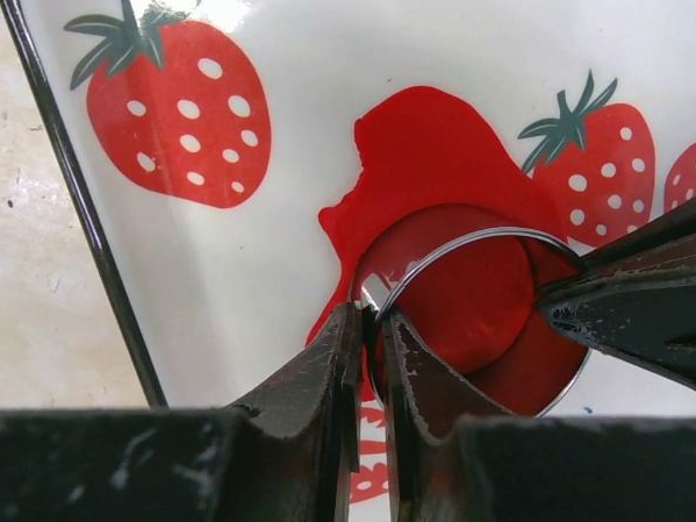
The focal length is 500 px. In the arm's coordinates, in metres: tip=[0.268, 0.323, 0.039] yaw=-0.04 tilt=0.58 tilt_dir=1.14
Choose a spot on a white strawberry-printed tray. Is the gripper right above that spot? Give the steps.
White strawberry-printed tray: pixel (282, 104)
Going straight down, the gripper lands at: (359, 293)
Error right in the image ≈ -0.021 m
Error up in the image ≈ 0.059 m
Image right, in the arm's axes = (cos(yaw), sin(yaw)) = (cos(-0.04), sin(-0.04)) = (0.999, -0.040)
Image up, in the arm's axes = (-sin(yaw), cos(yaw)) = (0.040, 0.999)
Move = error right × image right + error up × image up = -0.021 × (0.999, -0.040) + 0.059 × (0.040, 0.999) = (-0.019, 0.060) m
New position = tip + move = (0.268, 0.323) + (-0.019, 0.060) = (0.249, 0.383) m
Length of the move = √((-0.019)² + 0.060²) = 0.063 m
Lined up (within 0.02 m)? 0.063 ≥ 0.02, so no
